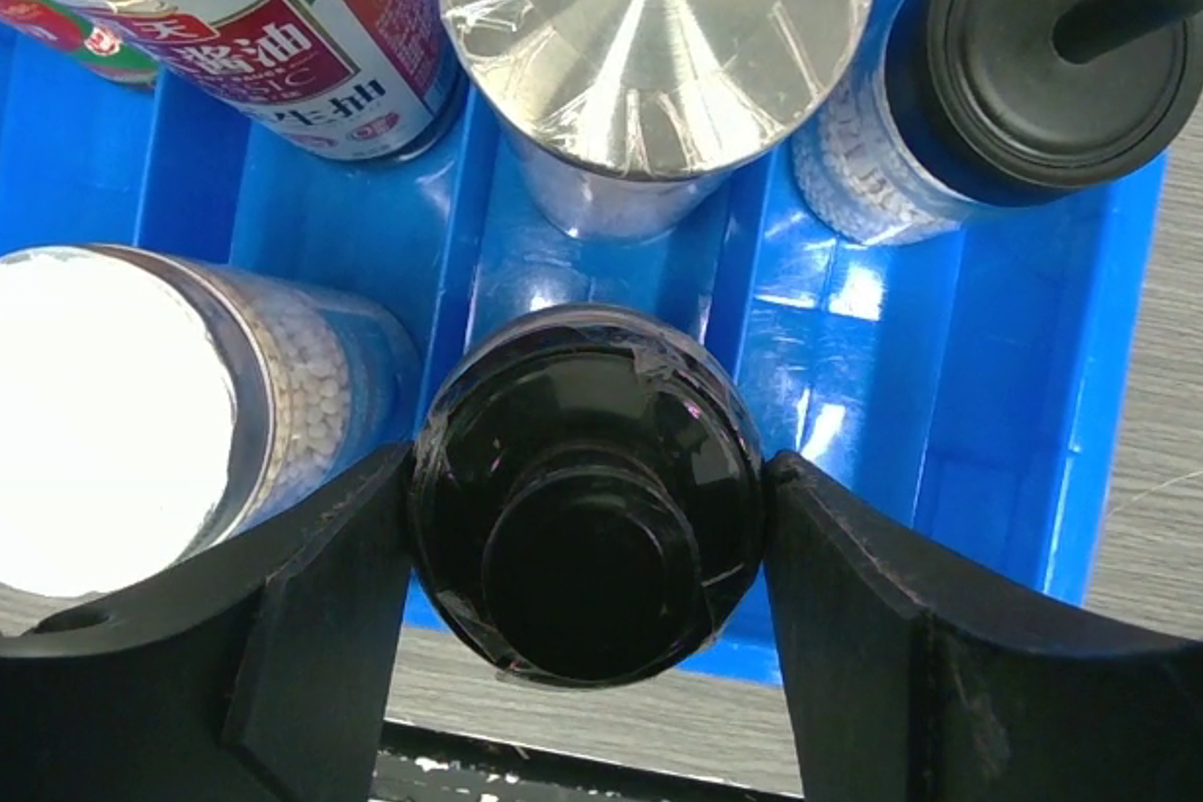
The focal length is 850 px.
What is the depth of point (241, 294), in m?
0.155
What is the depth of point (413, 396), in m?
0.261
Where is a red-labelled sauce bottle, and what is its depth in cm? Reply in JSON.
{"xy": [28, 18], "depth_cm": 21.2}
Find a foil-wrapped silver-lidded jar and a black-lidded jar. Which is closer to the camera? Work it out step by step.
Foil-wrapped silver-lidded jar: at (656, 8), depth: about 12.9 cm
Black-lidded jar: at (585, 488), depth: about 10.5 cm
Comparison: 10.5 < 12.9
Closer: black-lidded jar
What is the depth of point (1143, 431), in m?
0.295
